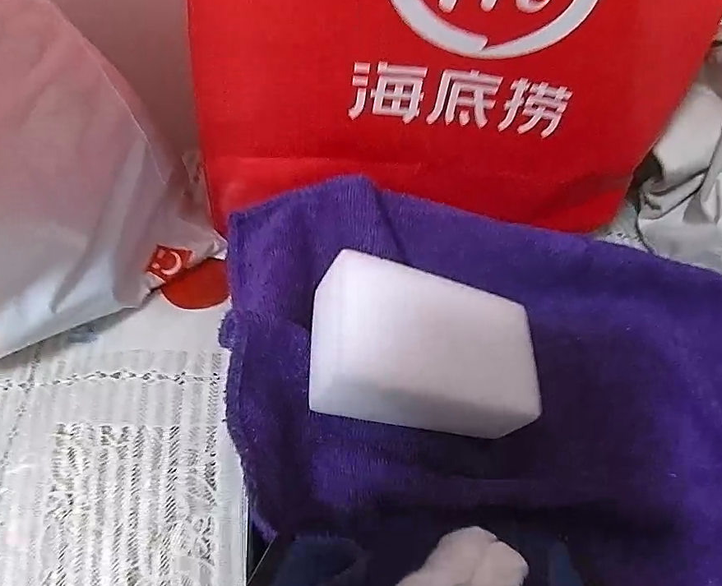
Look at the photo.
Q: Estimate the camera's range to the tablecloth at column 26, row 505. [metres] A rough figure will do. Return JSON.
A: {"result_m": 0.16}
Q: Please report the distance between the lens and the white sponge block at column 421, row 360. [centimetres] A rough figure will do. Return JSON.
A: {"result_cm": 16}
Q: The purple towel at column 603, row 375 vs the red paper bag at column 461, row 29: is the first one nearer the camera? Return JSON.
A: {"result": false}
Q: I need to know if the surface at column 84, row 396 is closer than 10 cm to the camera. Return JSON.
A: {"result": false}
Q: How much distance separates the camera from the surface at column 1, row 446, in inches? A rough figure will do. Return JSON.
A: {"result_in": 7}
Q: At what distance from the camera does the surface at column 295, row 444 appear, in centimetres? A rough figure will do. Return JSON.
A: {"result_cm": 16}
